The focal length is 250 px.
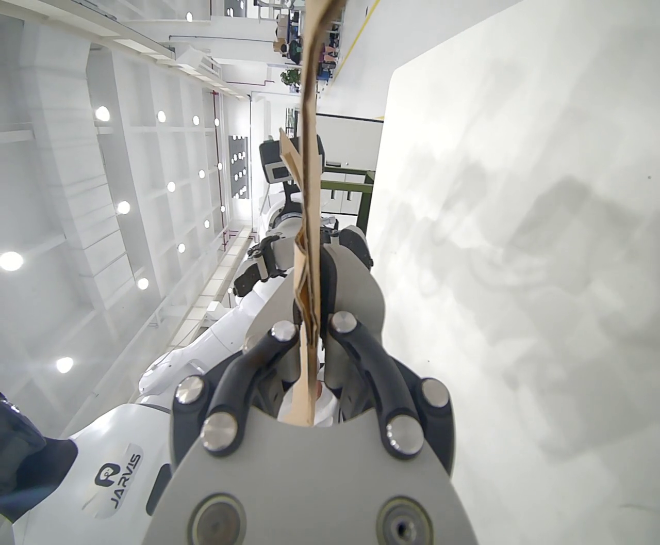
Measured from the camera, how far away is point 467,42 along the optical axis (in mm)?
279

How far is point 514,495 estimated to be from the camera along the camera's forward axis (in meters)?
0.192

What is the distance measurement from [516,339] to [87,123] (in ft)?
18.701

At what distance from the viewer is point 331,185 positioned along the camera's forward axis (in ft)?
3.029

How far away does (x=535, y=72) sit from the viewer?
192mm

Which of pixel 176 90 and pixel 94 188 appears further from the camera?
pixel 176 90

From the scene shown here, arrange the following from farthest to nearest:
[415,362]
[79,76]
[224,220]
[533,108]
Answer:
1. [224,220]
2. [79,76]
3. [415,362]
4. [533,108]

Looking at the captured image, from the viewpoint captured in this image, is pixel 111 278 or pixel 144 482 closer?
pixel 144 482

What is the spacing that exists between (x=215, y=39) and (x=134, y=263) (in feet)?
15.892

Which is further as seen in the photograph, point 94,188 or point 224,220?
point 224,220

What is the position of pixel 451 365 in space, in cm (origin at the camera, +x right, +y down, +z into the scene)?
(16.9, 14.2, 30.6)

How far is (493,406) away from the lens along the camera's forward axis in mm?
232

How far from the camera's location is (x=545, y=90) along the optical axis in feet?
0.605

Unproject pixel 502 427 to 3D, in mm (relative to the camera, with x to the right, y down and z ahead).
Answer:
(176, 167, 219)

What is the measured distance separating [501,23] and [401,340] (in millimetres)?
465

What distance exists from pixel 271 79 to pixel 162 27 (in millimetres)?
2654

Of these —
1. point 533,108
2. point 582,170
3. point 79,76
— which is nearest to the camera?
point 582,170

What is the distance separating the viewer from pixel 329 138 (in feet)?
5.380

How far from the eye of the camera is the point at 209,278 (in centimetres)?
694.2

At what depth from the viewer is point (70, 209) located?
3608mm

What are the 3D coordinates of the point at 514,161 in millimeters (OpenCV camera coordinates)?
(181, -89, 219)

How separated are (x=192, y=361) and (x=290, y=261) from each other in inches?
18.19

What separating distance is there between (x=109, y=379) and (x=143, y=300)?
157.7cm
